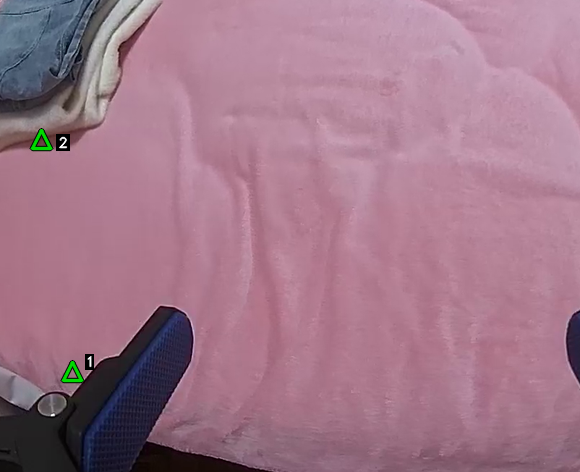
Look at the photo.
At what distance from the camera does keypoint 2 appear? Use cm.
49.0
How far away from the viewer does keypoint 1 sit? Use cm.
39.6
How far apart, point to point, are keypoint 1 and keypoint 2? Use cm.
27.9
